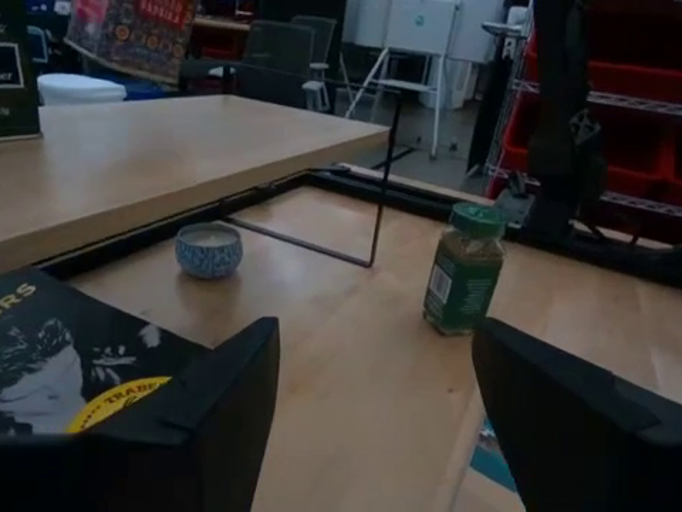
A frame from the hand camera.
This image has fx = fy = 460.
(1) From the camera's point of view, is the surface at x=166, y=229 or the surface at x=404, y=484 farther away?
Solution: The surface at x=166, y=229.
(2) Looking at this photo, is the surface at x=34, y=127 farther from the camera than the surface at x=80, y=219?
Solution: Yes.
(3) Between the surface at x=334, y=282 and the surface at x=80, y=219, what's the distance? Roughly is fine.
Solution: Approx. 31 cm.
(4) Find the distance between the surface at x=334, y=282 and the camera. Roughly is fine.
Solution: Approx. 46 cm.
(5) Given the surface at x=10, y=369 and the surface at x=399, y=61, return the one closer to the camera.
Solution: The surface at x=10, y=369.
(6) How long would a straight line from the surface at x=10, y=369 to the surface at x=399, y=61 be? Roughly is fine.
Solution: Approx. 523 cm.
